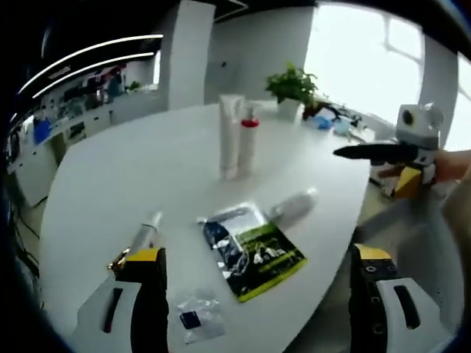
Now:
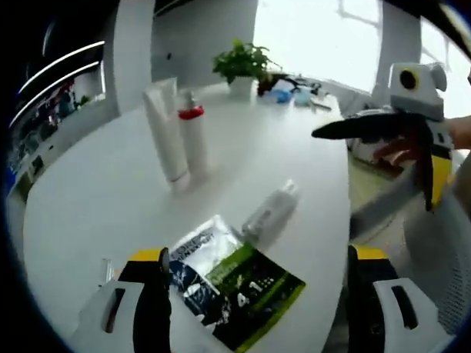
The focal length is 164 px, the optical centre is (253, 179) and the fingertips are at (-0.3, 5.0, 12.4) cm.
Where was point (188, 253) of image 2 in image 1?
[225, 219]
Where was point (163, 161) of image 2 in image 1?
[222, 152]
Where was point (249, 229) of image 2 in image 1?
[276, 211]
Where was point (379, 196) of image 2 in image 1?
[381, 212]
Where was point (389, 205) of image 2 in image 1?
[388, 220]
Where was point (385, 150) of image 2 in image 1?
[388, 172]
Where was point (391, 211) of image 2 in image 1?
[389, 224]
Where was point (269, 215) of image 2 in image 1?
[292, 206]
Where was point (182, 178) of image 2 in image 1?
[231, 170]
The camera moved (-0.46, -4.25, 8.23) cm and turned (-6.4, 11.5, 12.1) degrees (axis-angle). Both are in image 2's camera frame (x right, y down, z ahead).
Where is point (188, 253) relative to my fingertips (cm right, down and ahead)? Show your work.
In image 1: (225, 219)
Lens distortion: too large to triangulate
Estimated depth ≈ 18.3 cm
Right of the camera ≈ -8.5 cm
Down from the camera ≈ 9.6 cm
Offset = (right, down, depth) − fingertips = (-8.5, 9.6, 18.3) − (-0.3, 5.0, 12.4) = (-8.2, 4.6, 5.9) cm
Is that point where the fingertips would close? no
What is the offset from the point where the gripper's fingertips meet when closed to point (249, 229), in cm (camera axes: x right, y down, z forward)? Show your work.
In image 1: (276, 211)
Lens distortion: small
Corrected for the turn = (276, 211) rotated by (6.4, -11.5, -12.1) degrees = (247, 190)
Parallax in y = 190 − 229 = -39 px
Pixels from centre = 190 − 179 = 11 px
Depth = (focal length × move down − pixels from centre × move ahead) / parallax = (164 × (-4.25) − 11 × 8.23) / (-39) = (-697 − 90.53) / (-39) = -787.53 / (-39) = 20.2 cm
Right of the camera ≈ -0.5 cm
Down from the camera ≈ 6.4 cm
Offset = (right, down, depth) − fingertips = (-0.5, 6.4, 20.2) − (-0.3, 5.0, 12.4) = (-0.2, 1.4, 7.8) cm
Is that point where the fingertips would close? no
